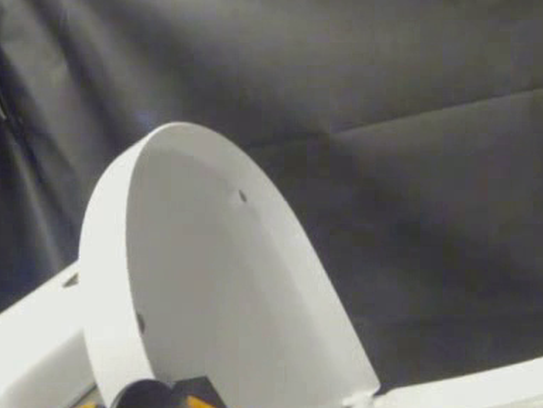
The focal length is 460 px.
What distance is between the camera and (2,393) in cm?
16.4

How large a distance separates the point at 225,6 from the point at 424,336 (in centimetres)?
67.8

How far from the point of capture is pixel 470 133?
2.057 feet

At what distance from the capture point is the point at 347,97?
65.3cm

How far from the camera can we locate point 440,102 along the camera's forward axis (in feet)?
2.046

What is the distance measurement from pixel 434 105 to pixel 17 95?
622mm

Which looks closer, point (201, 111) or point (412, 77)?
point (412, 77)

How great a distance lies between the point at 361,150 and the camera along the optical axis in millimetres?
674

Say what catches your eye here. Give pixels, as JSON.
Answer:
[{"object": "white toilet lid", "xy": [211, 269]}]

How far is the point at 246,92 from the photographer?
0.684m

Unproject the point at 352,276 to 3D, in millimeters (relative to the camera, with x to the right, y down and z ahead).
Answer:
(136, 131, 740)

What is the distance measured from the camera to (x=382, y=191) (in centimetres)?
68.6

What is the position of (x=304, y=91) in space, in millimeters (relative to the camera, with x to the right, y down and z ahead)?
(55, -187, 665)

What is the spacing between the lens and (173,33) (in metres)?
0.674

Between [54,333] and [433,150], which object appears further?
[433,150]

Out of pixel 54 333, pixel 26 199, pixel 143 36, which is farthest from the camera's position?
pixel 143 36

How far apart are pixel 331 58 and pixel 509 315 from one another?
0.539m

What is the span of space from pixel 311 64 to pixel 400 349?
545 millimetres
